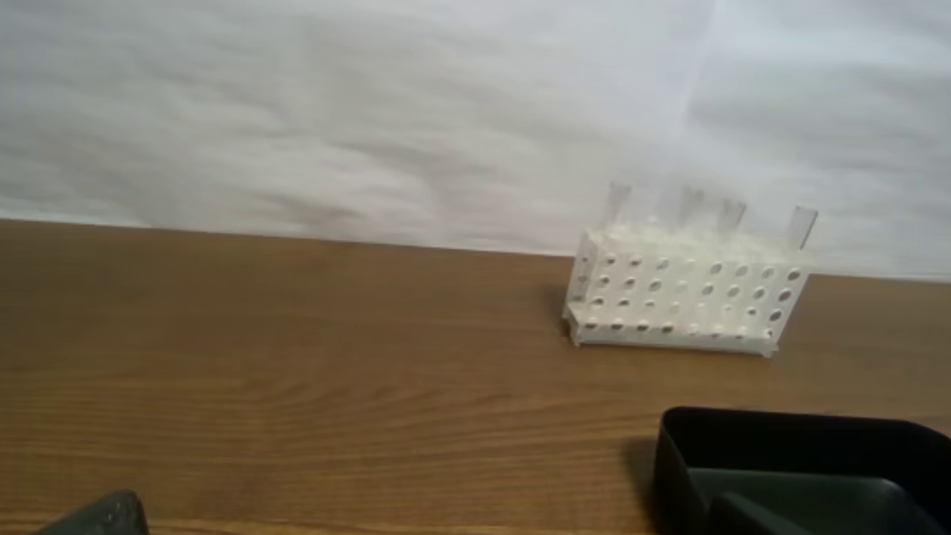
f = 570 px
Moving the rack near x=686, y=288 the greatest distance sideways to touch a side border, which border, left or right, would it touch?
left

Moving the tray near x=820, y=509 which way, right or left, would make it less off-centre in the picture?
left

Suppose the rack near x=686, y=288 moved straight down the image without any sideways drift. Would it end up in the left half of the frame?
no

